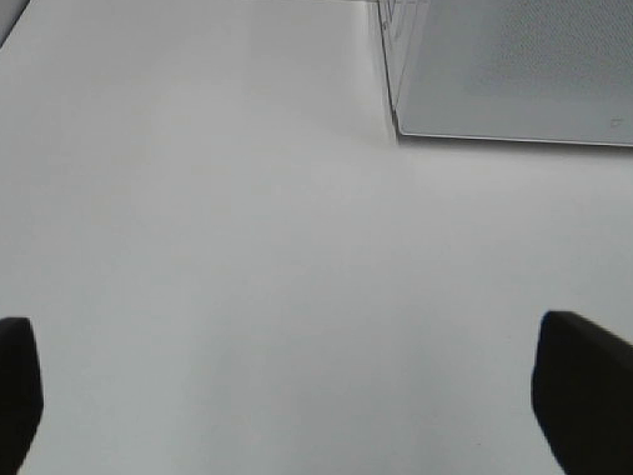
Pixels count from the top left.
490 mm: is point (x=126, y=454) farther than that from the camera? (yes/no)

No.

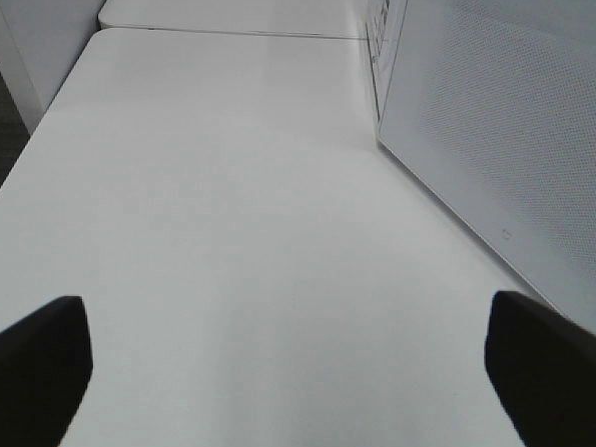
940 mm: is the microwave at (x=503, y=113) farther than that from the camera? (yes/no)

No.

